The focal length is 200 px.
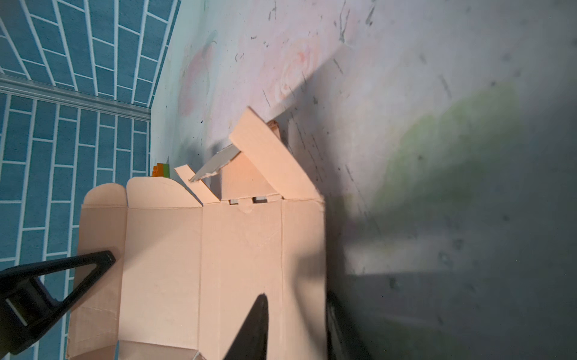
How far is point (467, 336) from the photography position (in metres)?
0.06

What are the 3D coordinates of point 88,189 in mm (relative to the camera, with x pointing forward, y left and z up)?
(586, 591, -1)

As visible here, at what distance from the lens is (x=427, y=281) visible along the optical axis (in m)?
0.07

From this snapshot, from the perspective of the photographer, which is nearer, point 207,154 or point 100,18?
point 207,154

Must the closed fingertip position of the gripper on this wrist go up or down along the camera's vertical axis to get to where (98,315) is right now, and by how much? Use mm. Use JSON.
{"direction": "down", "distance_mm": 78}

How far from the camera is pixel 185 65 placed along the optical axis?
1.082 ft

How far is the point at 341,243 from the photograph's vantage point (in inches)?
3.70

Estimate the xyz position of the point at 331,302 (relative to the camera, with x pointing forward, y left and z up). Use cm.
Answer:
(8.6, -1.6, -4.5)

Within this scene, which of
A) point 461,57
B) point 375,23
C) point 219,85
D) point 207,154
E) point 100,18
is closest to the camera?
point 461,57

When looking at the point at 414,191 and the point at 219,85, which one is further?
the point at 219,85

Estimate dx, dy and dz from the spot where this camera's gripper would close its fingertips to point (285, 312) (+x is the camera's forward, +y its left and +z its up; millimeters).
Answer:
(10, 3, -9)

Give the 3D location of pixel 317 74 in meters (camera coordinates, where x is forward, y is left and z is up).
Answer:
(0.109, -0.013, 0.057)

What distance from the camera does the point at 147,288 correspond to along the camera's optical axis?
21.9 cm

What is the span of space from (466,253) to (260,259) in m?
0.10

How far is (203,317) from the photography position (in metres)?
0.19

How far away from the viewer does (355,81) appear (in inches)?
3.58

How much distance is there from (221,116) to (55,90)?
703 millimetres

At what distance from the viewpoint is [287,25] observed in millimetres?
130

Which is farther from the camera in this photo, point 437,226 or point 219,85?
point 219,85

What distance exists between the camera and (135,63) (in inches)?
20.06

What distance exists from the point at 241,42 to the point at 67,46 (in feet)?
1.82

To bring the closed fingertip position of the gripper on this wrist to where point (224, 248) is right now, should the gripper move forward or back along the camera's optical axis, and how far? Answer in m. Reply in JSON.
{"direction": "forward", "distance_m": 0.072}

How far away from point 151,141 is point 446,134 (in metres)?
0.78

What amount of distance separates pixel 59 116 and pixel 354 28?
0.85 metres

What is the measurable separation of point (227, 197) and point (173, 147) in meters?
0.28

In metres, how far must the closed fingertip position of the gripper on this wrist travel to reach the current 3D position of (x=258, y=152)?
0.07

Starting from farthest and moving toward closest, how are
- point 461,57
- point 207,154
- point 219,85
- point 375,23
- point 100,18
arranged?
point 100,18 > point 207,154 > point 219,85 > point 375,23 > point 461,57
